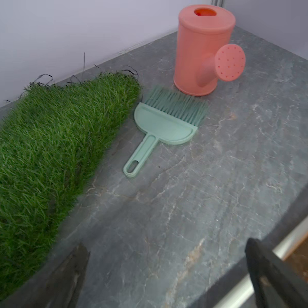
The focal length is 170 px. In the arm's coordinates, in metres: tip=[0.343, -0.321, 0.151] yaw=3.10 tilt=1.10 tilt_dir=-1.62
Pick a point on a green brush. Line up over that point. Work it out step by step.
Green brush: at (165, 123)
Spot straight below the gripper: (161, 269)
Offset right in the picture ≈ 0.006 m
Offset up in the picture ≈ 0.206 m
Picture right, in the arm's axes = (cos(yaw), sin(yaw)) = (cos(3.10), sin(3.10)) = (-0.999, 0.042)
Picture up, in the arm's axes = (-sin(yaw), cos(yaw)) = (-0.042, -0.999)
Move = offset right × picture right + offset up × picture up = 0.006 × (-0.999, 0.042) + 0.206 × (-0.042, -0.999) = (-0.015, -0.206) m
Goal = tip + move = (0.343, -0.321) + (-0.015, -0.206) = (0.328, -0.527) m
Length of the move = √((-0.015)² + (-0.206)²) = 0.207 m
Lined up before the move (within 0.02 m)? 0.207 ≥ 0.02, so no
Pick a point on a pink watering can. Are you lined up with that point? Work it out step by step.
Pink watering can: at (205, 51)
Spot straight below the gripper: (161, 269)
Offset right in the picture ≈ 0.070 m
Offset up in the picture ≈ 0.274 m
Picture right, in the arm's axes = (cos(yaw), sin(yaw)) = (cos(3.10), sin(3.10)) = (-0.999, 0.042)
Picture up, in the arm's axes = (-sin(yaw), cos(yaw)) = (-0.042, -0.999)
Move = offset right × picture right + offset up × picture up = 0.070 × (-0.999, 0.042) + 0.274 × (-0.042, -0.999) = (-0.081, -0.271) m
Goal = tip + move = (0.343, -0.321) + (-0.081, -0.271) = (0.262, -0.592) m
Length of the move = √((-0.081)² + (-0.271)²) = 0.283 m
Lined up (within 0.02 m)? 0.283 ≥ 0.02, so no
